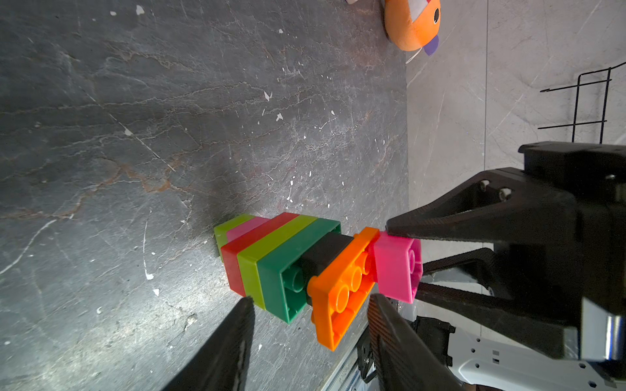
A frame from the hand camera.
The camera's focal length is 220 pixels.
the orange brick at (342,295) relative to gripper: 1.3 cm right, 0.3 cm up and 0.5 cm forward.
the square pink brick at (398,267) left/right from fingers: 4.8 cm right.
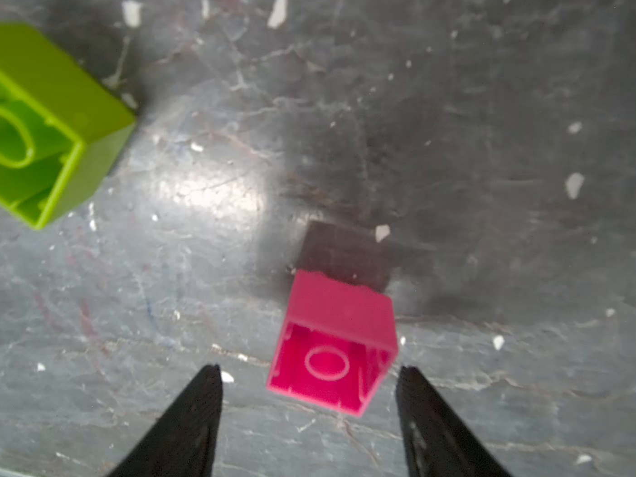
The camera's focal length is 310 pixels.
the pink square brick at (335,347) relative to gripper: 0.6 cm right, 1.0 cm up and 0.3 cm forward.
the lime square brick at (17,121) left/right from fingers: 6.6 cm left.
